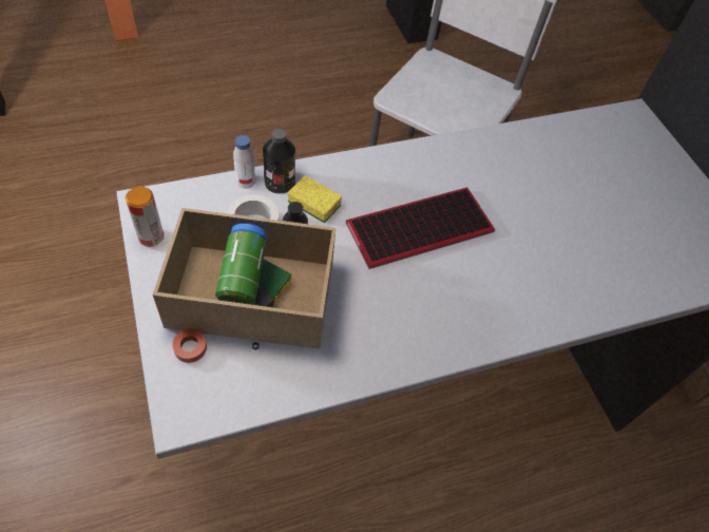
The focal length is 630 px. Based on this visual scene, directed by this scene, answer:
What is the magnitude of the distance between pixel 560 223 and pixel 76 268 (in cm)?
174.0

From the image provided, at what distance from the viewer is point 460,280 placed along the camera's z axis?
130.8 cm

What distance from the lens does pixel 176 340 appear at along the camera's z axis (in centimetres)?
115.4

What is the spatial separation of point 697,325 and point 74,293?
6.564 ft

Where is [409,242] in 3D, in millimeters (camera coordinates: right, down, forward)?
(118, -51, 1335)

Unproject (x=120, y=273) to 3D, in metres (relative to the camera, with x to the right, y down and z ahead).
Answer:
(-0.866, 0.029, 2.309)

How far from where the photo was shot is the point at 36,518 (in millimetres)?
1815

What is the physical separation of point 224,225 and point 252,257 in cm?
13.3

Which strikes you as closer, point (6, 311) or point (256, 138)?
point (6, 311)

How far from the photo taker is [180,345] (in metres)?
1.158

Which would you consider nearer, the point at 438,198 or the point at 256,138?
the point at 438,198

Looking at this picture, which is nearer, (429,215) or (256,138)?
(429,215)

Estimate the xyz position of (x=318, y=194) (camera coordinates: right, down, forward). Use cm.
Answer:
(-7.9, -15.5, 136.3)

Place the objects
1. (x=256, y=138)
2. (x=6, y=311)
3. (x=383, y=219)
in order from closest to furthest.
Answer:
(x=383, y=219) < (x=6, y=311) < (x=256, y=138)

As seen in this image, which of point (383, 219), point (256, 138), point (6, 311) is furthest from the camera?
point (256, 138)

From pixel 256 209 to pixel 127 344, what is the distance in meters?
1.065

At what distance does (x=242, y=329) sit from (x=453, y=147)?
708 mm

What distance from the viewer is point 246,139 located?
51.51 inches

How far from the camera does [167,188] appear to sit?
138.1cm

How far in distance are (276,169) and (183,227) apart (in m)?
0.248

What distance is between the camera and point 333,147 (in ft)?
9.085

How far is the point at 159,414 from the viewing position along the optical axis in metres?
1.092

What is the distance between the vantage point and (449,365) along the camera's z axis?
119.4 centimetres
